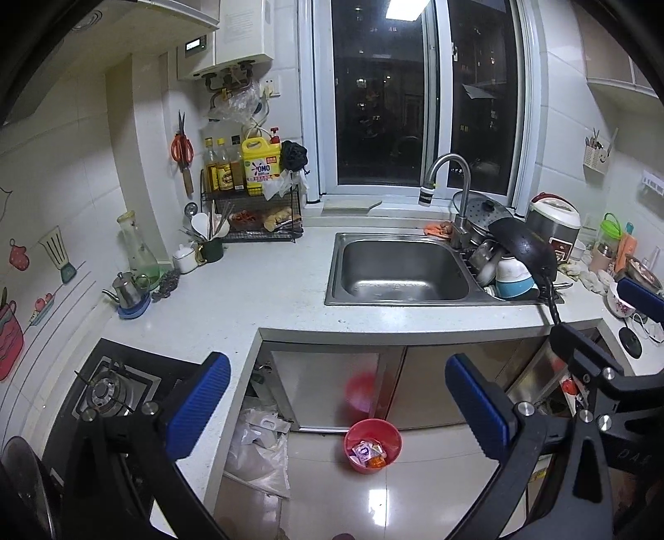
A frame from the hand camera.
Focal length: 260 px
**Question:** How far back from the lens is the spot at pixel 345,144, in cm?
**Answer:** Estimated at 93.4 centimeters.

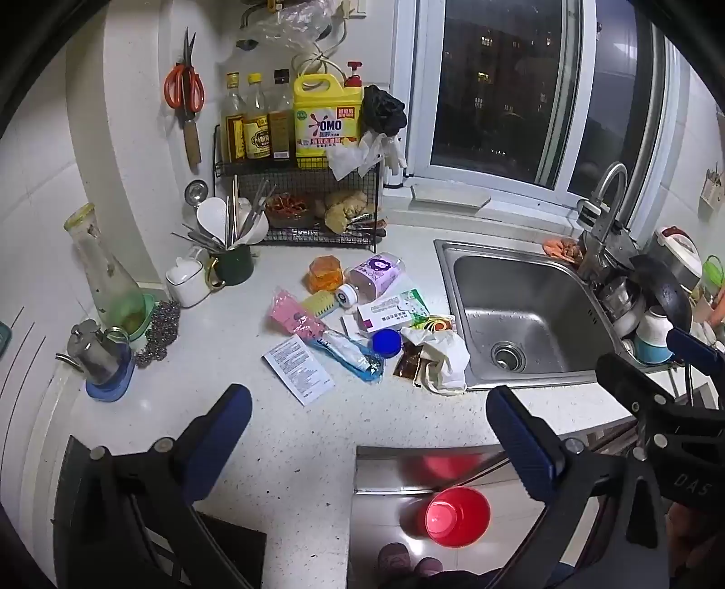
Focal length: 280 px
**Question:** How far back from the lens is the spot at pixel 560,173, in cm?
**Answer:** Estimated at 64.1 centimeters.

